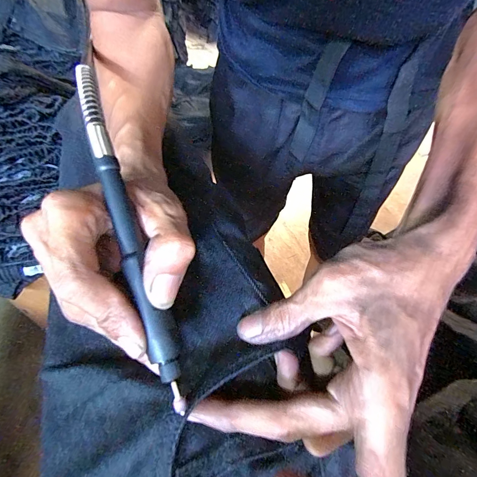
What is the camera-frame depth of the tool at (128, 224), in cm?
18.6
